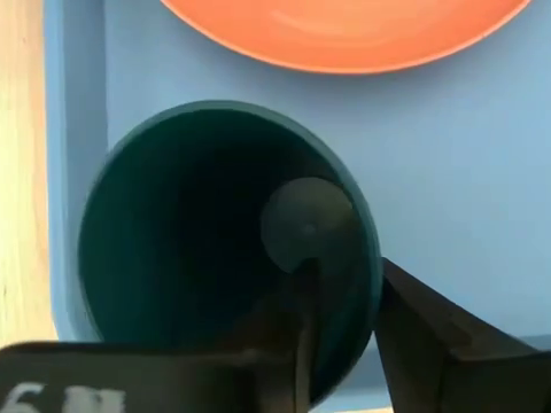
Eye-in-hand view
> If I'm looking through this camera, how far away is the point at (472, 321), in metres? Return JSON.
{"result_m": 0.064}
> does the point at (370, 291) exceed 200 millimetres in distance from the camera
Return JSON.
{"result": false}
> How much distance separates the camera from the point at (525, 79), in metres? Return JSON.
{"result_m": 0.201}
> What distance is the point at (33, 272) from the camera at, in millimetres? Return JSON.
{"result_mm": 209}
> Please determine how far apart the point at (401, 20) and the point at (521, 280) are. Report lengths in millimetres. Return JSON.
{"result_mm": 159}
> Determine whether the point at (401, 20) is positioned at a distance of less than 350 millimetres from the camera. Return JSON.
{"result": true}
